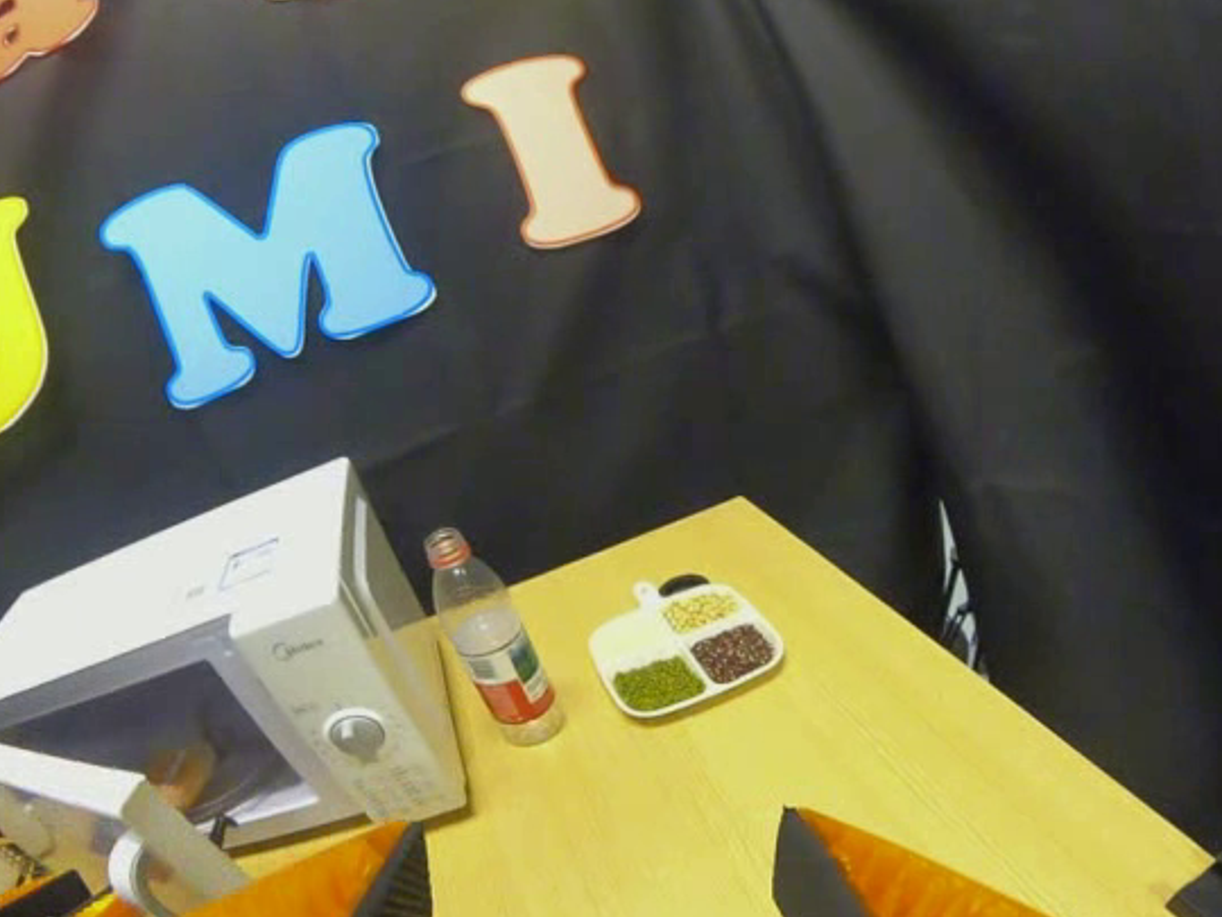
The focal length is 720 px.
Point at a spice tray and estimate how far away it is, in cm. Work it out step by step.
Location: (689, 646)
Opposite edges: (600, 674), (752, 608)
Span in pixels = sqrt((752 - 600)^2 + (674 - 608)^2) = 166 px
Actual span ≈ 15.2 cm
Distance from the camera = focal length * actual span / span in pixels = 720 * 15.2 / 166 = 65.9 cm
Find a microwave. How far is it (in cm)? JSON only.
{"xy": [236, 646], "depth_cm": 41.9}
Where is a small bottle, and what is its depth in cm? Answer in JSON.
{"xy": [478, 612], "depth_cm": 53.1}
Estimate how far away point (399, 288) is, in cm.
77.3
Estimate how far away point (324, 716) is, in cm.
45.2
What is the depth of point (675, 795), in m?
0.495
